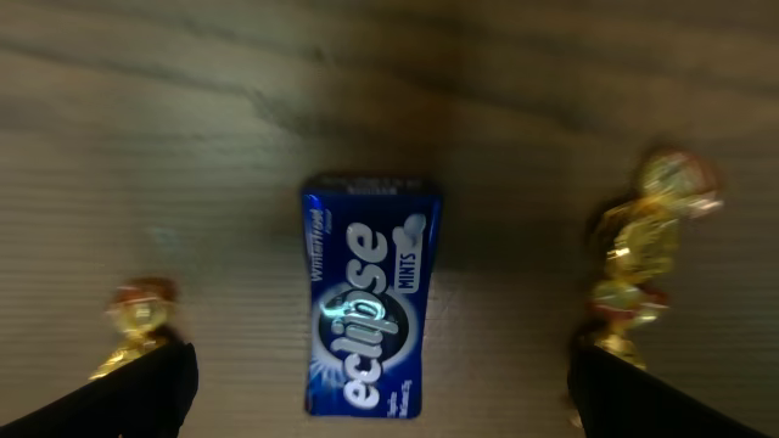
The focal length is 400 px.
1. Mirror this picture across its horizontal midline: is the single gold-wrapped candy located at (138, 319) now right or left of centre?
left
2. As a shutter curtain closes across the frame starting from the left, which is hidden last, the blue mint pack located at (371, 298) or the single gold-wrapped candy located at (138, 319)?
the blue mint pack
